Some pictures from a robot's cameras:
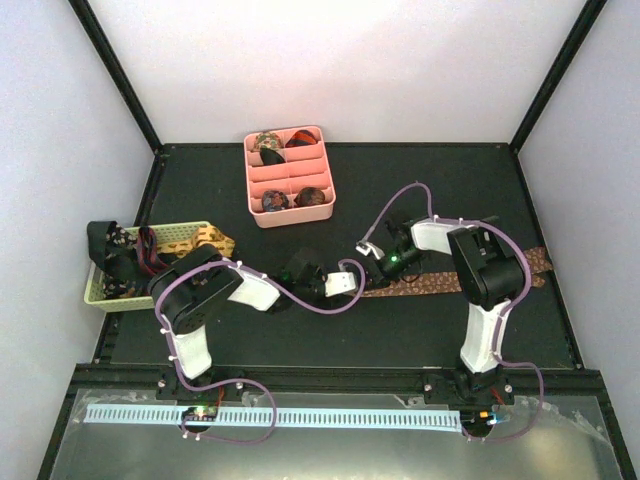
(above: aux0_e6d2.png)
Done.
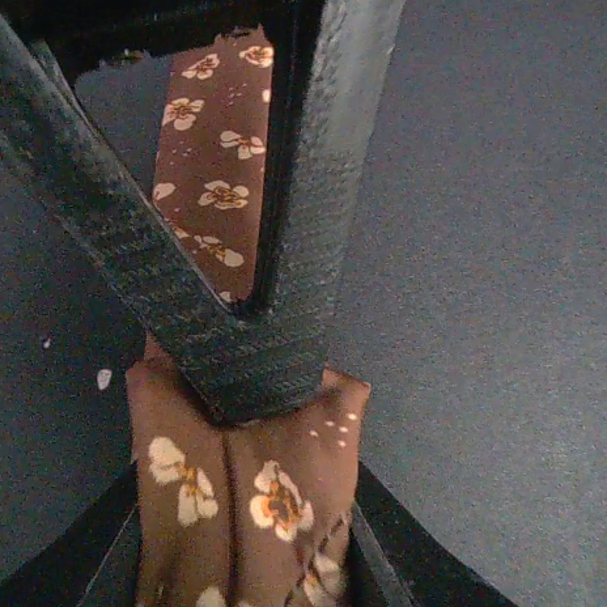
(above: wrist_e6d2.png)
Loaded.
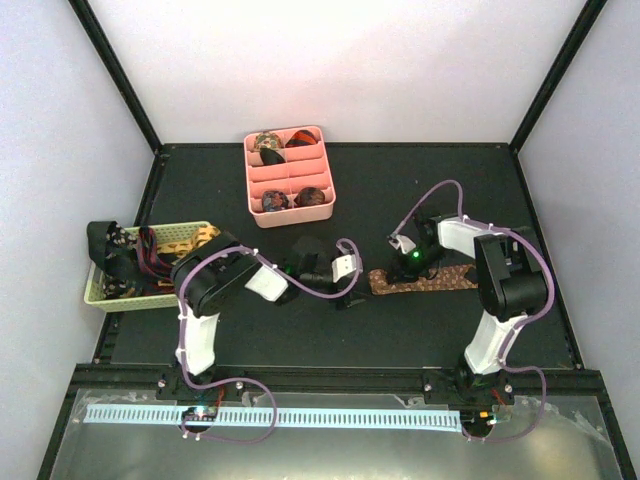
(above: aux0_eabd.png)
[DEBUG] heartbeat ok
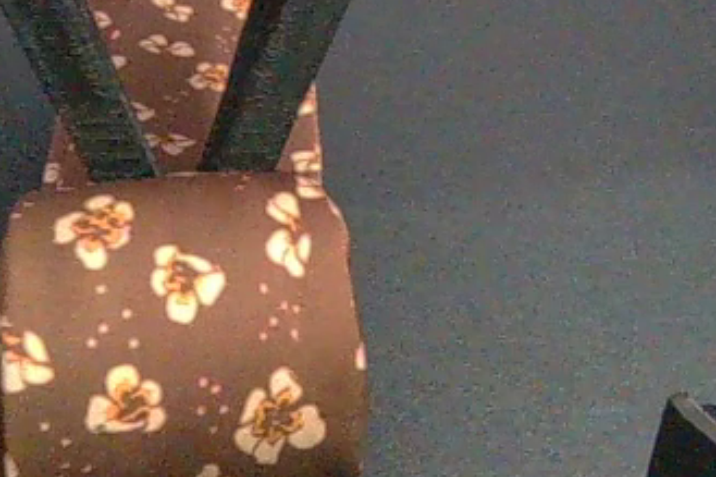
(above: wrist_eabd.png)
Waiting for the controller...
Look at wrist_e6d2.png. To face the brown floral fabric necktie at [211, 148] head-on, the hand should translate 0.3 inches left and 2.0 inches up.
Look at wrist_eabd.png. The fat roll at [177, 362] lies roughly 0.7 inches from the fingertips.
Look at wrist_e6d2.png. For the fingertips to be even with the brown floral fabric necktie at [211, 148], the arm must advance 1.8 inches.
